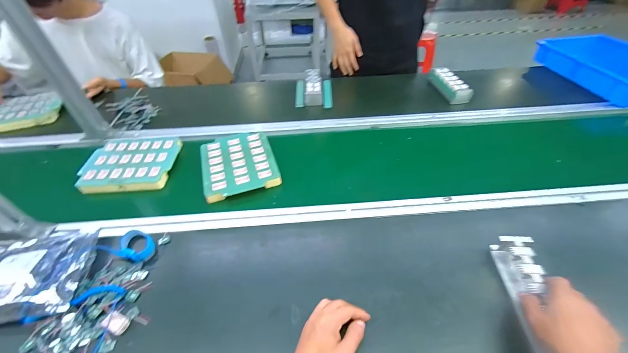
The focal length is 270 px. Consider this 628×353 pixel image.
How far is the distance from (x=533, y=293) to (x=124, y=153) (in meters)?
0.958

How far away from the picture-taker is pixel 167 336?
16.98 inches

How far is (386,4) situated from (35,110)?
1.270m

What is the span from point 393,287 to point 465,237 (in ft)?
0.597

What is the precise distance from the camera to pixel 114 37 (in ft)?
3.645

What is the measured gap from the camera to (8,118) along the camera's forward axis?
883 millimetres

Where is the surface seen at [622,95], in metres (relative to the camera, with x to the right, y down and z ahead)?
(0.957, -0.252, 0.843)

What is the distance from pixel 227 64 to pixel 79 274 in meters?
2.509

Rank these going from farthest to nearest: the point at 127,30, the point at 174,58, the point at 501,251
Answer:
the point at 174,58 → the point at 127,30 → the point at 501,251

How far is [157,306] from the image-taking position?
46.7 cm

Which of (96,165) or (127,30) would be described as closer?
(96,165)

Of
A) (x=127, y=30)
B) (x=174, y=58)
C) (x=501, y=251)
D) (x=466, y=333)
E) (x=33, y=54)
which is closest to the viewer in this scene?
(x=466, y=333)

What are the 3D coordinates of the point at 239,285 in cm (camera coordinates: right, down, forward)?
(-13.1, 19.2, 47.8)

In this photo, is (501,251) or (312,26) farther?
(312,26)

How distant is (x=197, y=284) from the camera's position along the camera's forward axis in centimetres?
48.4

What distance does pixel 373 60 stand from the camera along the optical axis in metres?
1.075

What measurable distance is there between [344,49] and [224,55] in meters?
1.843

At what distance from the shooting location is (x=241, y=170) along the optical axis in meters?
0.682

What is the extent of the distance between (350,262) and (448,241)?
191 mm

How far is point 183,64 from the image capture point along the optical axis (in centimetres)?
224.8

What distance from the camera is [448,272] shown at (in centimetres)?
48.3

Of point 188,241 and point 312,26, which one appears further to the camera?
point 312,26

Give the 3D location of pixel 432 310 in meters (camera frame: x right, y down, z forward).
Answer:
(0.195, 0.220, 0.445)
